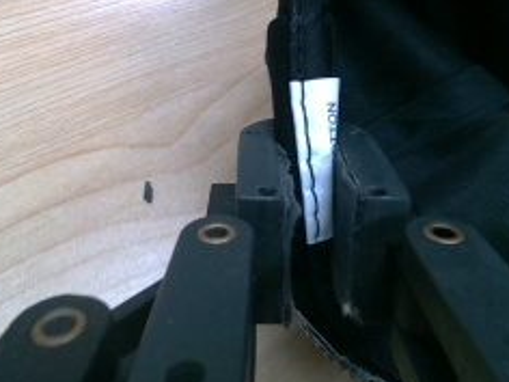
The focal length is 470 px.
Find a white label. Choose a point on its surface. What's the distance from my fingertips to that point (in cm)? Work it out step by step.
Where the fingertips would meet: pixel (295, 160), depth ≈ 11.2 cm
White label: pixel (315, 158), depth ≈ 8.6 cm
Forward = object depth − fingertip depth = 8.6 − 11.2 = -2.6 cm
Right of the fingertips ≈ 0.1 cm
Down from the fingertips ≈ -0.2 cm
Straight-line distance = √(forward² + right² + down²) = √((-2.6)² + 0.1² + (-0.2)²) = 2.6 cm
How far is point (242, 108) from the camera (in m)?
0.163
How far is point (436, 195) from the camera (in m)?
0.125
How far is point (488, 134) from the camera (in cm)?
13.8
